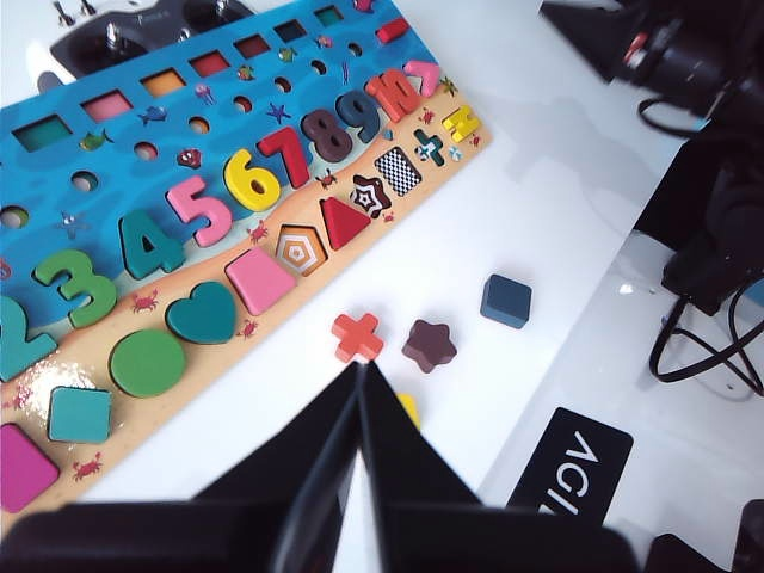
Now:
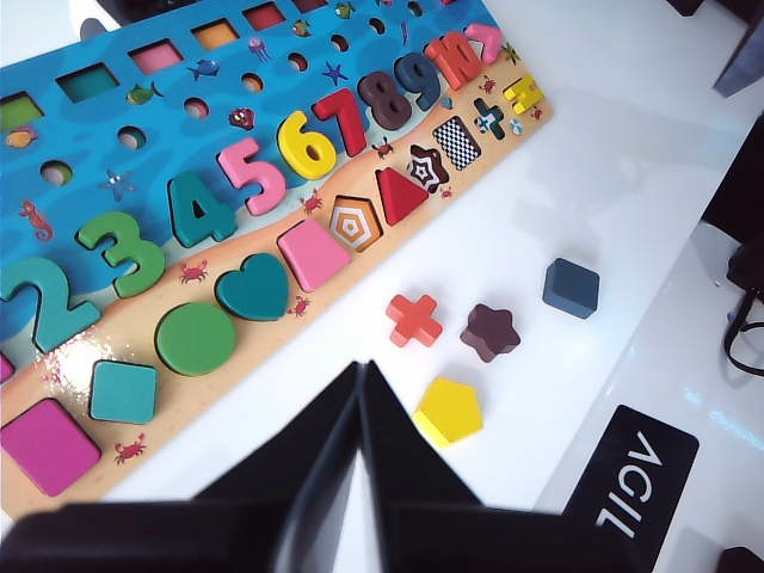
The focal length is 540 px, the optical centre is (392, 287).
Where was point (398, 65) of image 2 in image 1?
[339, 102]
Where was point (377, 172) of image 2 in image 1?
[321, 201]
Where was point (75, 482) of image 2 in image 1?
[36, 499]
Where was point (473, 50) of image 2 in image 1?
[411, 85]
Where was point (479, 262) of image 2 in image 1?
[419, 280]
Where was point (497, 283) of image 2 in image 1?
[435, 300]
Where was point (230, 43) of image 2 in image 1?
[178, 90]
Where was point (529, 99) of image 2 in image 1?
[467, 128]
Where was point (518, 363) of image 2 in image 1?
[456, 372]
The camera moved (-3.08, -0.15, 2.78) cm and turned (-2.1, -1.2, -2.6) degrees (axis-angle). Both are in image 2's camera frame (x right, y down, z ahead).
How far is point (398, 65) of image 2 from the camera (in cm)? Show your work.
Same point in image 1: (339, 102)
Lens distortion: small
With the camera's turn undone = (339, 102) rotated by (2.1, 1.2, 2.6) degrees = (359, 78)
Disparity in x = 359 - 398 = -39 px
Pixels from centre = 359 - 392 = -33 px
Depth = (focal length * move right - pixels from centre * move ahead) / disparity = (540 * (-3.08) - (-33) * 2.78) / (-39) = (-1663.2 - (-91.74)) / (-39) = -1571.46 / (-39) = 40.3 cm
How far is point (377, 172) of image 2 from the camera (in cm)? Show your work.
Same point in image 1: (321, 201)
Lens distortion: small
With the camera's turn undone = (321, 201) rotated by (2.1, 1.2, 2.6) degrees = (336, 178)
Disparity in x = 336 - 377 = -41 px
Pixels from centre = 336 - 392 = -56 px
Depth = (focal length * move right - pixels from centre * move ahead) / disparity = (540 * (-3.08) - (-56) * 2.78) / (-41) = (-1663.2 - (-155.68)) / (-41) = -1507.52 / (-41) = 36.8 cm
